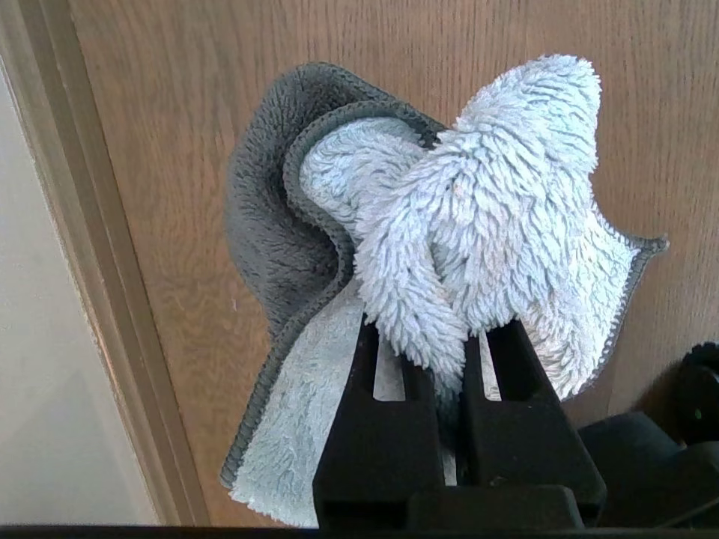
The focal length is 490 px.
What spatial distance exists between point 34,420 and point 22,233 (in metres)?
0.143

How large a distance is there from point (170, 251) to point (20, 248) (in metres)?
0.138

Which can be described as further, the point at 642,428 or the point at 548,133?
the point at 642,428

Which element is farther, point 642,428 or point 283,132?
point 642,428

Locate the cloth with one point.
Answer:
[479,218]

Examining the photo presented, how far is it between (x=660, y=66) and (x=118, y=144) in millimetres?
480

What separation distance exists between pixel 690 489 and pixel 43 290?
19.94 inches

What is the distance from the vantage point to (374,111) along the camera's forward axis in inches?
4.97

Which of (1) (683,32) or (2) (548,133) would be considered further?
(1) (683,32)

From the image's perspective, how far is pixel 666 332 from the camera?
0.506 metres

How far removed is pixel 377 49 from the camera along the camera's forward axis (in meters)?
0.412

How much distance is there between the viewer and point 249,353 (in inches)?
21.35

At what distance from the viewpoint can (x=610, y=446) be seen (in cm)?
45.5

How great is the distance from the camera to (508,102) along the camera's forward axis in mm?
104

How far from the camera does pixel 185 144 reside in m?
0.451

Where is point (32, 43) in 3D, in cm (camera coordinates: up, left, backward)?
(16.6, 23.9, -37.4)

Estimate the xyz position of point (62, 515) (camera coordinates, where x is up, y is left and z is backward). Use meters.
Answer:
(-0.206, 0.247, -0.417)

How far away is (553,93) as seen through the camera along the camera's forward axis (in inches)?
4.14
